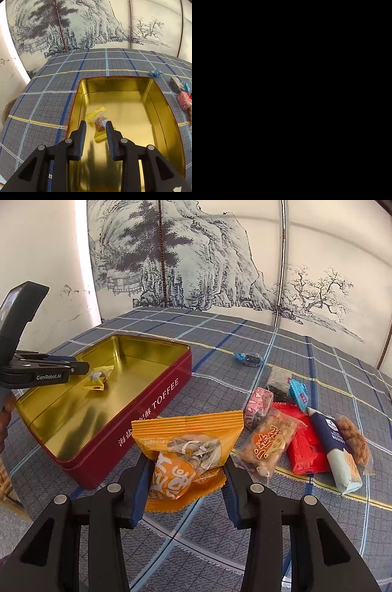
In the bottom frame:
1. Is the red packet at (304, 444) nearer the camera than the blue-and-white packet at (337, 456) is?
No
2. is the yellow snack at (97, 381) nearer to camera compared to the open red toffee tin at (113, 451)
No
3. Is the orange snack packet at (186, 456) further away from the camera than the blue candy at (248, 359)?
No
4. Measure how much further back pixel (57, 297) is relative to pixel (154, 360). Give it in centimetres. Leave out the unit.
39.6
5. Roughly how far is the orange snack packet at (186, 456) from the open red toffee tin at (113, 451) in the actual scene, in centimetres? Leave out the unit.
10.9
